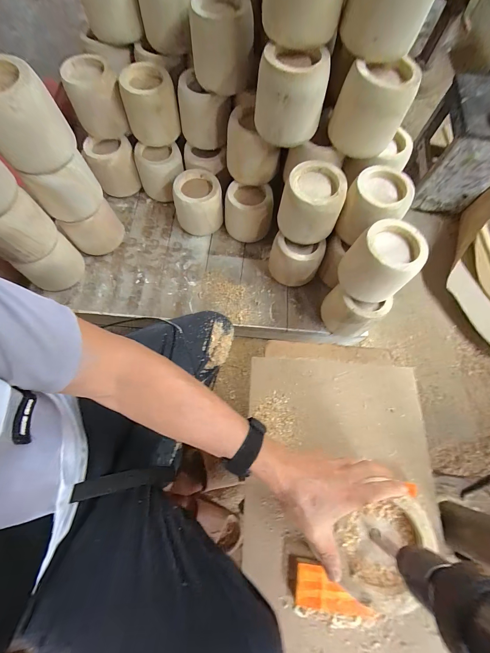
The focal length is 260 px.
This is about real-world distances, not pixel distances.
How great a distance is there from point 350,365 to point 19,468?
0.49 meters

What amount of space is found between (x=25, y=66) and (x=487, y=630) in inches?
35.60

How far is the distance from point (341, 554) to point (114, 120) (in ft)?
3.54

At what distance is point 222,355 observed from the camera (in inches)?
22.33

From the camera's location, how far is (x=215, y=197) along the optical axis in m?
0.71

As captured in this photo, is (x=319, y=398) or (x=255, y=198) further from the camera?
(x=255, y=198)

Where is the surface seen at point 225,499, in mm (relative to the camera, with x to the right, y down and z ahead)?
(-49, 426, 647)

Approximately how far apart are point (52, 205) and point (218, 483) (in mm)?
764

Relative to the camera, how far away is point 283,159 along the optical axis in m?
0.63

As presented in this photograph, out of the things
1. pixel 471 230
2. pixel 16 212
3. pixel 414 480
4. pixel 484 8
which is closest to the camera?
pixel 414 480

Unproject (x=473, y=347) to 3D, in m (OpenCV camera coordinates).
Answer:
(0.727, 0.067, 0.837)

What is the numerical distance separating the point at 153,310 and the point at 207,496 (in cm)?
50.3

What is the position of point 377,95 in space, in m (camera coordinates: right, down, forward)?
(0.235, -0.410, 0.467)

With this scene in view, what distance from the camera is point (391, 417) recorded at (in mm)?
474

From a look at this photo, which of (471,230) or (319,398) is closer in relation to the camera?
(319,398)

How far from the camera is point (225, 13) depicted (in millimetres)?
598

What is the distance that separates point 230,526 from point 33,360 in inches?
25.08

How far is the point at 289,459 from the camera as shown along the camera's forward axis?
311 mm

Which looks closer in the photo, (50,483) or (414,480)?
(50,483)

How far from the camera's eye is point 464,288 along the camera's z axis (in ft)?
2.73

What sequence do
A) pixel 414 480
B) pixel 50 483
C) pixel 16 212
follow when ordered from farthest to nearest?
1. pixel 16 212
2. pixel 414 480
3. pixel 50 483

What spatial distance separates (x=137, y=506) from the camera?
0.37 metres

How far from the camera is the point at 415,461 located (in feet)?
1.49
